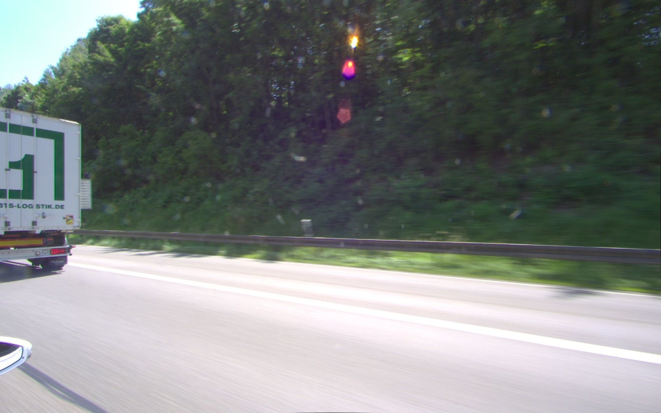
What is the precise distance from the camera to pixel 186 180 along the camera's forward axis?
29511 millimetres

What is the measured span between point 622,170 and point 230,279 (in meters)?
13.4

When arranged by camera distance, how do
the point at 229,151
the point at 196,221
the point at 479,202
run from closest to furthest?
the point at 479,202, the point at 196,221, the point at 229,151

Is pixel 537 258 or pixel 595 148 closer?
pixel 537 258

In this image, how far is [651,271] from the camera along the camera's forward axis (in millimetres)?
7513

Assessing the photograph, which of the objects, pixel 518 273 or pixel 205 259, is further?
pixel 205 259

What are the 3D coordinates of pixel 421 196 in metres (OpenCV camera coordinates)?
(3.87, -0.68, 14.52)

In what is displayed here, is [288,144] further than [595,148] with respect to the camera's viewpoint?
Yes

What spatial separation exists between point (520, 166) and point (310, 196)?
9450mm

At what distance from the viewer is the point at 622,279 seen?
23.8 feet

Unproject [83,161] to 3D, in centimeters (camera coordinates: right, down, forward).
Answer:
(-666, -133, 908)

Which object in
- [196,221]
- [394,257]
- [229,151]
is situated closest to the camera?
[394,257]

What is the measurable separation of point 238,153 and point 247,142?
1.58 meters

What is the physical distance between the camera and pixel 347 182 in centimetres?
1875

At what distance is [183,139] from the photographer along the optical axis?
30628mm

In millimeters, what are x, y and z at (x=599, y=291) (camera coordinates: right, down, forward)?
(5423, 1528, 6811)

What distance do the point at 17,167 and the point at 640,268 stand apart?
1448 centimetres

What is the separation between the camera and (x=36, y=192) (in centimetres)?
825

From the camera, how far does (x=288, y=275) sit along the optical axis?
860cm

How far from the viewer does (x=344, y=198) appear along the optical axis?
16.9 meters

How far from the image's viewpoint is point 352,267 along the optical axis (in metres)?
9.90

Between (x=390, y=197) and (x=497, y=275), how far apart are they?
802 centimetres

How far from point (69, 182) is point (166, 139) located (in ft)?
75.1
